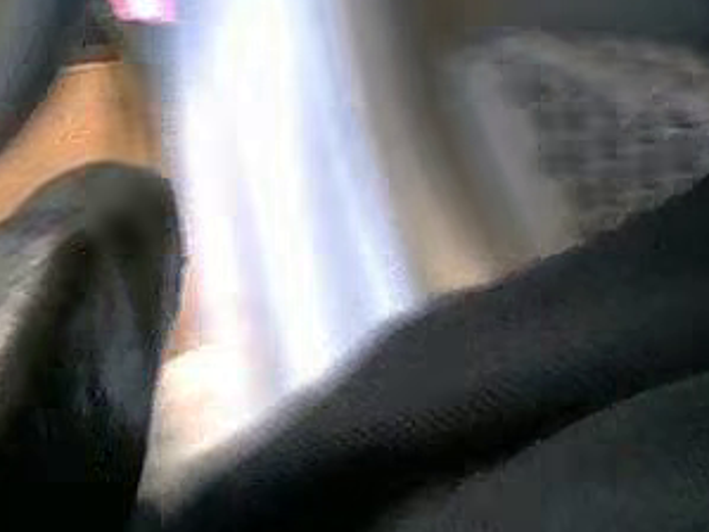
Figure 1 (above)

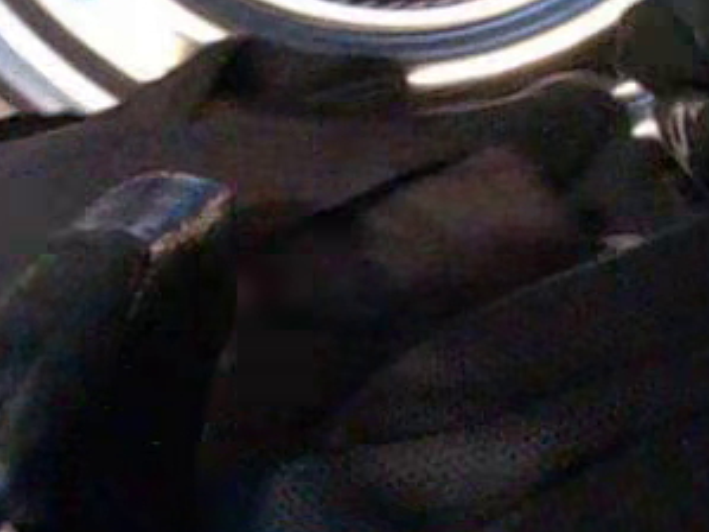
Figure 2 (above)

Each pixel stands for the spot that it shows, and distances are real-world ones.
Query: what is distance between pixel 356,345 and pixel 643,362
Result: 3.2 cm
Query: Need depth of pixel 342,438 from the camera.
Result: 9.3 cm
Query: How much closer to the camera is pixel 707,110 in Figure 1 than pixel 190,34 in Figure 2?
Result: 36.0 cm
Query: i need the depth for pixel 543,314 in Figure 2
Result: 10.0 cm
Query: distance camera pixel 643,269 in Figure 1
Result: 10.5 cm
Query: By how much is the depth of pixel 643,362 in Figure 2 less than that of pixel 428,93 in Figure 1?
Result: 6.9 cm
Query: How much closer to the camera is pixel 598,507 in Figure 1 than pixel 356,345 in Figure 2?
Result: 2.4 cm
